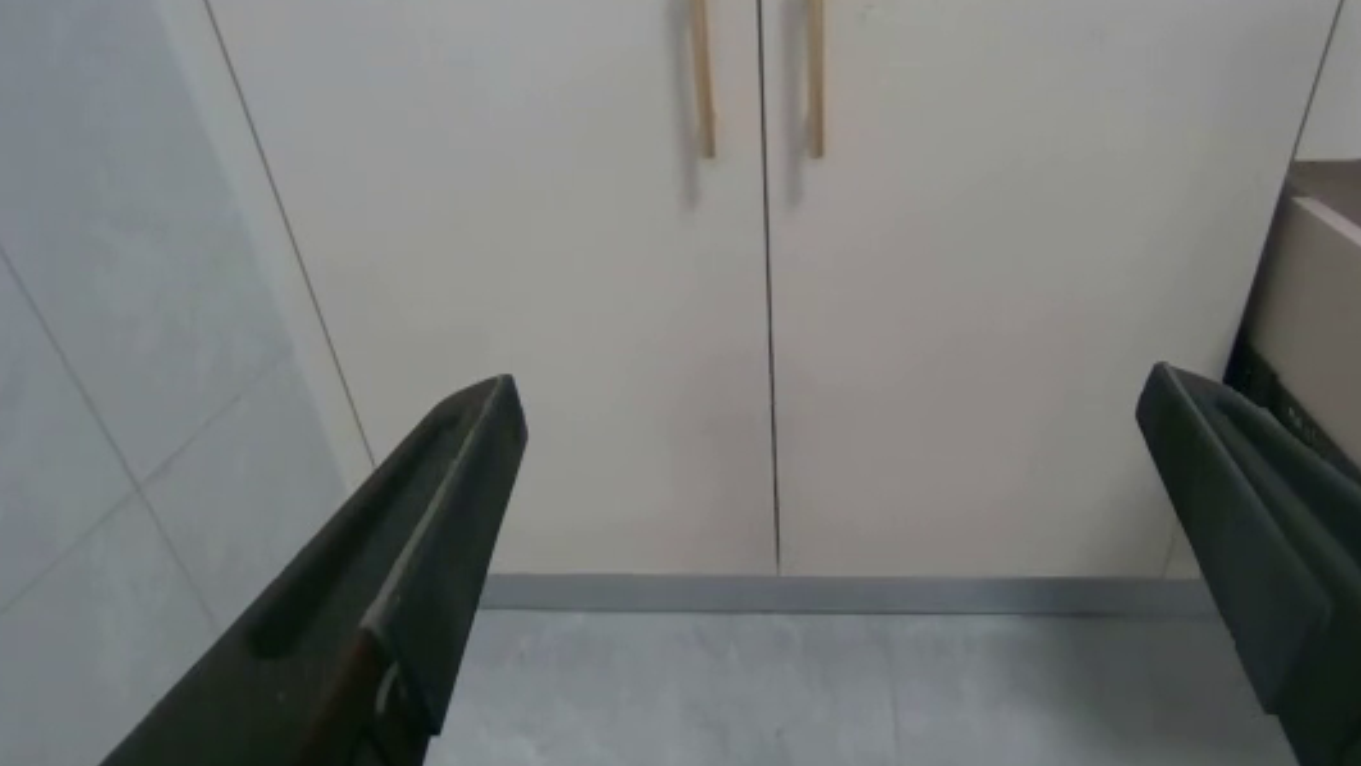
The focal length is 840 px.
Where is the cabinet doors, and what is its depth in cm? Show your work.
Location: (985, 247)
Endpoints: (772, 270), (1249, 270)
Apparent size = 1249 - 772 = 477 px
True size: about 40.1 cm
Depth = focal length * true size / apparent size = 840 * 40.1 / 477 = 70.6 cm
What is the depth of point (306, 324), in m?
0.763
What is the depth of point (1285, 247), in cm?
68.5
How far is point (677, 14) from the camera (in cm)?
59.8
